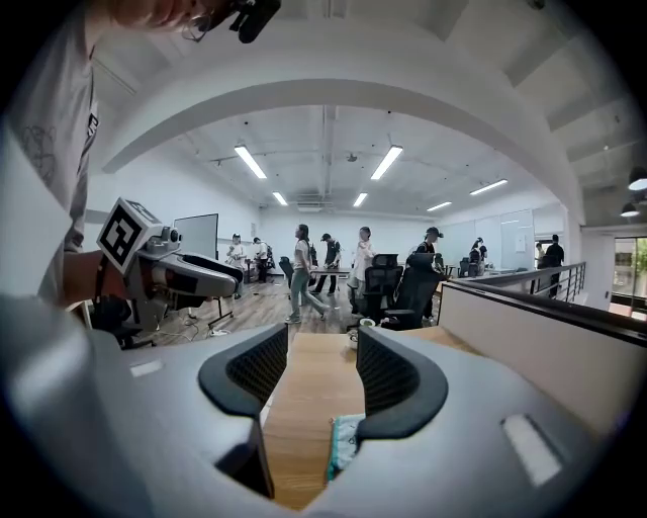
Operator: whether point column 369, row 205 is farther from the viewer than point column 425, row 133
Robot: yes
Operator: What is the depth value of point column 276, row 206?
Robot: In camera coordinates, point column 276, row 206 has a depth of 5.56 m.
Operator: Which is closer to where the photo was taken from, point column 290, row 240 or point column 286, row 258?
Robot: Between point column 290, row 240 and point column 286, row 258, the one more in the foreground is point column 286, row 258.
Operator: How far back from the lens is point column 301, row 142?
Robot: Point column 301, row 142 lies at roughly 2.82 m from the camera.
Operator: How far is point column 341, row 154 from where the picture was taken?
Robot: In this image, the depth of point column 341, row 154 is roughly 3.36 m.
Operator: I want to know how far point column 290, row 240 is from point column 276, row 206.
Robot: Taking depth into account, point column 290, row 240 and point column 276, row 206 are 1.41 m apart.
